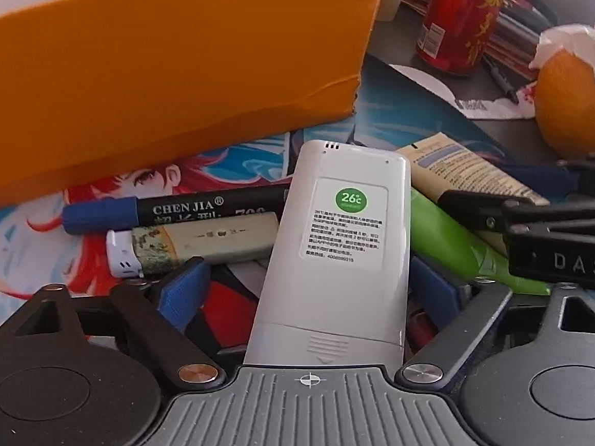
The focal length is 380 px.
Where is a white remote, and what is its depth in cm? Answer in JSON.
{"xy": [341, 241], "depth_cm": 13.6}
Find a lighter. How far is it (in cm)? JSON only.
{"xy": [192, 243], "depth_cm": 16.2}
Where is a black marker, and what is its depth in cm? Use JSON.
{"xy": [172, 213], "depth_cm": 17.0}
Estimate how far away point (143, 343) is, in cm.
6.8
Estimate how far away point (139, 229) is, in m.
0.162
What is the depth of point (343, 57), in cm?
21.7
